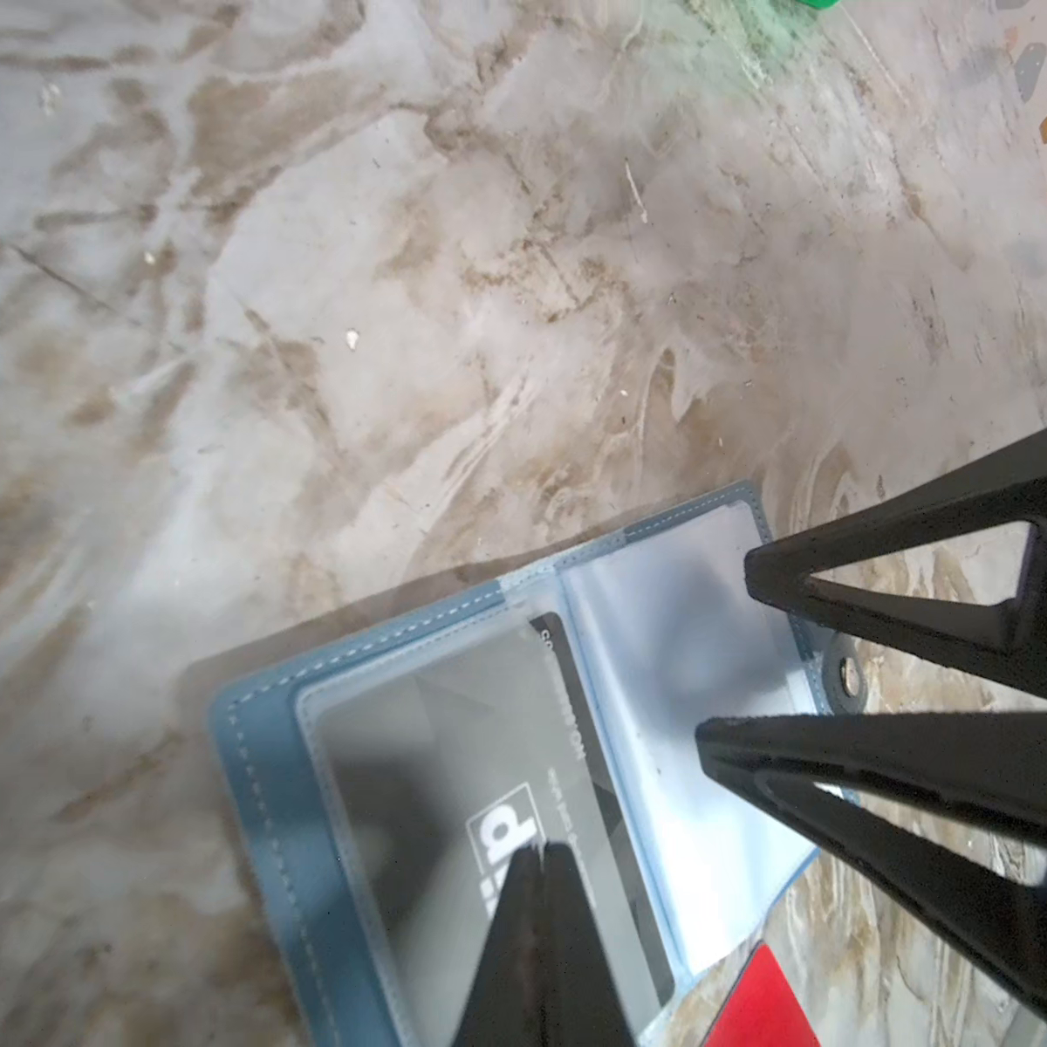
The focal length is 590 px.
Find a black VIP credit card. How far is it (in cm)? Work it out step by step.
Pixel: (460, 754)
Edges: (370, 891), (621, 813)
Span in the image = √((621 − 370)² + (891 − 813)²) = 263 px
True span ≈ 5.8 cm
Distance = focal length × true span ÷ span in the image = 590 × 5.8 ÷ 263 = 13.0 cm
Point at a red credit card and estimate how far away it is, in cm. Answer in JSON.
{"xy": [774, 1005], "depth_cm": 16.0}
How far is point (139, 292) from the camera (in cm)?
10.4
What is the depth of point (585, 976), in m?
0.068
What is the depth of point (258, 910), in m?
0.099
